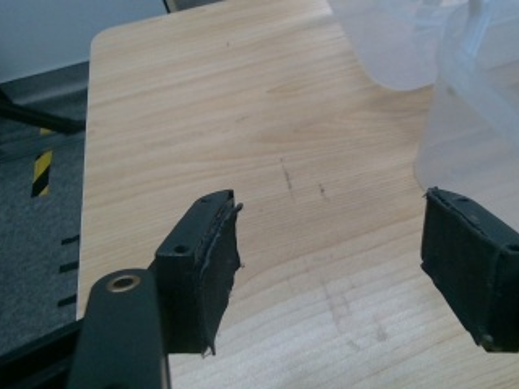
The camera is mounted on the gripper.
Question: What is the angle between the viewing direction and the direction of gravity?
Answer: around 36°

